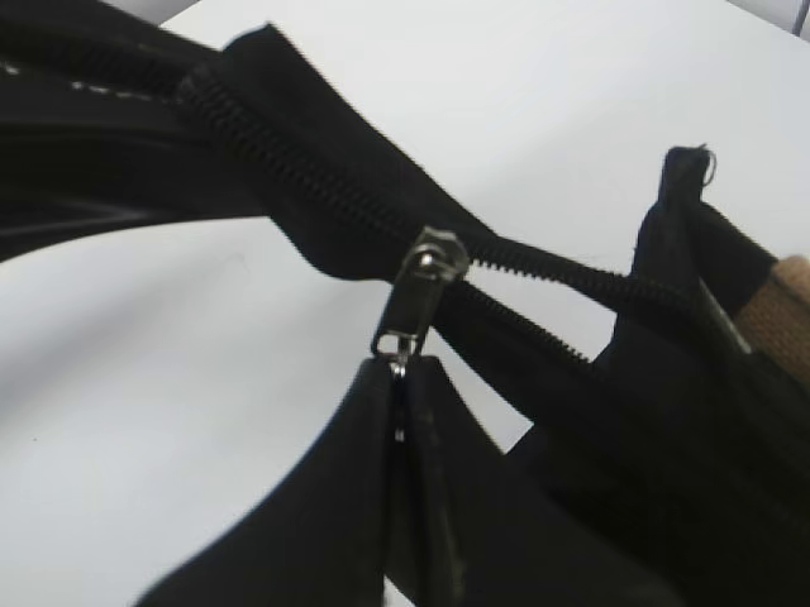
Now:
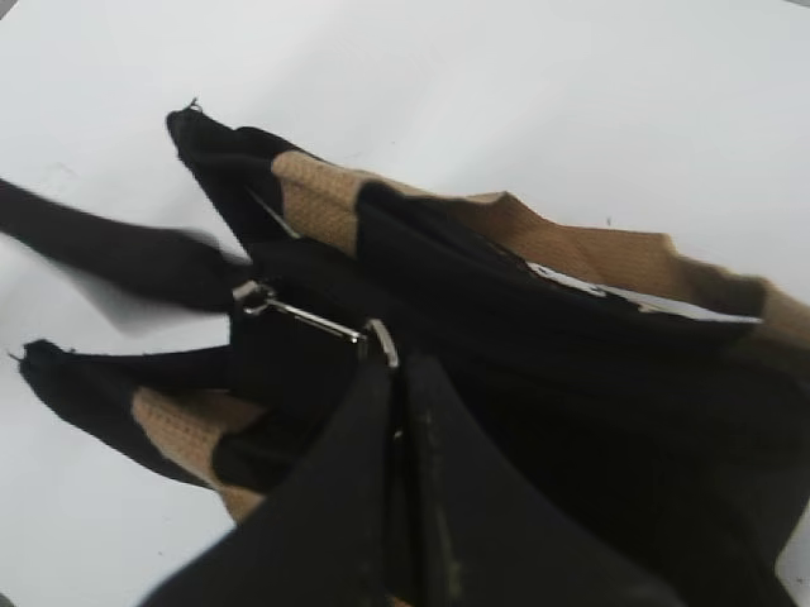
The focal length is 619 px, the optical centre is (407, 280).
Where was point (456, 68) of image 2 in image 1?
[764, 174]
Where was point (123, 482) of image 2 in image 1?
hidden
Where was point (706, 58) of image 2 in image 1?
out of view
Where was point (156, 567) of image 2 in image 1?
out of view
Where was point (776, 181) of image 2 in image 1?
out of view
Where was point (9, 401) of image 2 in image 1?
[125, 394]
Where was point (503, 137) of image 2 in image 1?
out of view
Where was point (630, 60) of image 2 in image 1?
out of view
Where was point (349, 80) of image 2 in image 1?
[618, 151]
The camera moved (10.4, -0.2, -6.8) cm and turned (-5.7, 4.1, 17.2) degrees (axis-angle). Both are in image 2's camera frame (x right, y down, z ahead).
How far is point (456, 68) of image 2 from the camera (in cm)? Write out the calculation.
Same point in image 1: (764, 174)
Lens distortion: small
Corrected for the turn = (764, 174) rotated by (5.7, -4.1, -17.2) degrees = (662, 20)
Disparity in x = 662 − 456 = 206 px
Pixels from centre = 662 − 407 = 255 px
Depth = (focal length × move right − pixels from centre × move ahead) / disparity = (619 × 10.4 − 255 × (-6.8)) / 206 = (6437.6 − (-1734)) / 206 = 8171.6 / 206 = 39.7 cm
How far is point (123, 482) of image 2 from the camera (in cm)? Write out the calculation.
Same point in image 1: hidden, so can't triangulate
Depth by eye ≈ 37.6 cm
